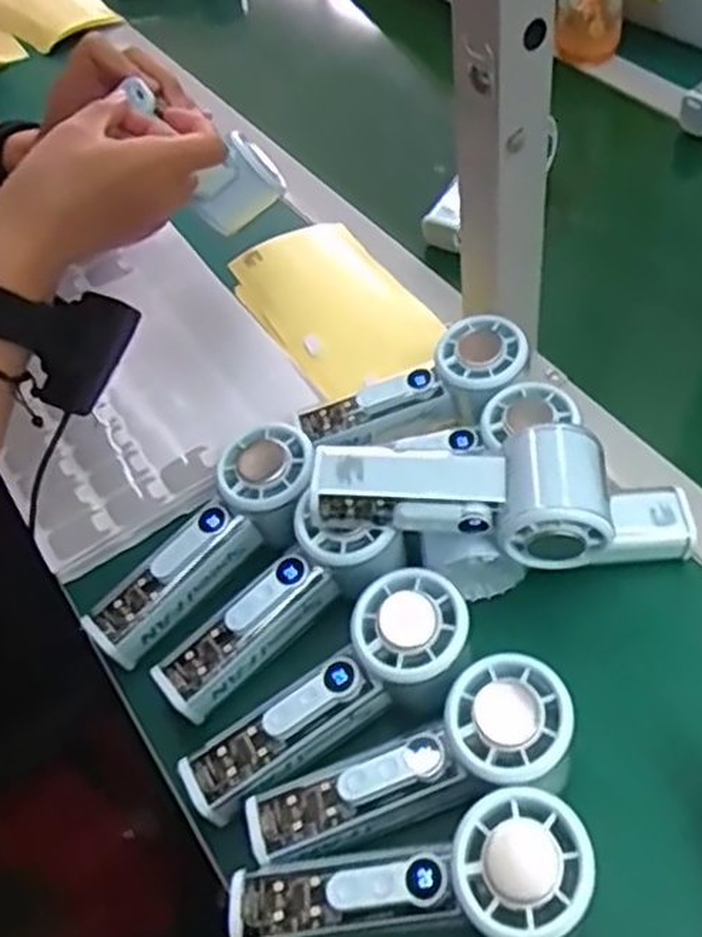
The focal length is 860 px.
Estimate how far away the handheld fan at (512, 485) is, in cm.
44.1
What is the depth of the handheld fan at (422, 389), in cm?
53.0
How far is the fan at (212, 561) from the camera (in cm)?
47.6
